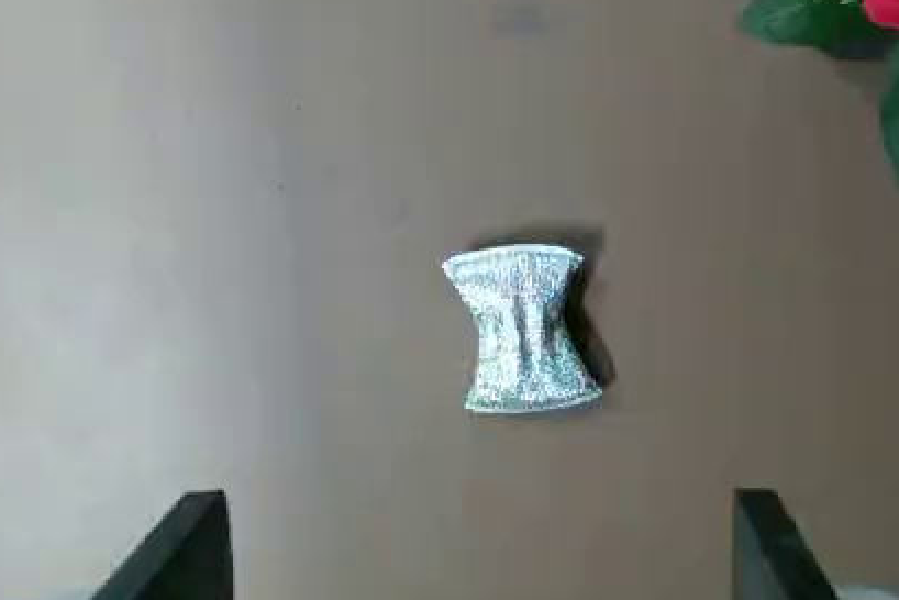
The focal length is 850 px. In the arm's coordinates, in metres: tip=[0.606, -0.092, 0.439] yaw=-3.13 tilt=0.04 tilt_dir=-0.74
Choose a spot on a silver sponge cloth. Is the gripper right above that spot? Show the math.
Silver sponge cloth: pixel (528, 372)
Where the gripper would land: (543, 225)
Offset right in the image: about -0.011 m
Offset up in the image: about -0.099 m
Image right, in the arm's axes = (cos(yaw), sin(yaw)) = (cos(-3.13), sin(-3.13)) = (-1.000, -0.012)
Image up, in the arm's axes = (-sin(yaw), cos(yaw)) = (0.012, -1.000)
Move = offset right * image right + offset up * image up = -0.011 * (-1.000, -0.012) + (-0.099) * (0.012, -1.000) = (0.010, 0.099) m
New position = tip + move = (0.606, -0.092) + (0.010, 0.099) = (0.616, 0.007) m
Distance to move = sqrt(0.010^2 + 0.099^2) = 0.100 m
Lined up (within 0.02 m)? 0.100 >= 0.02, so no
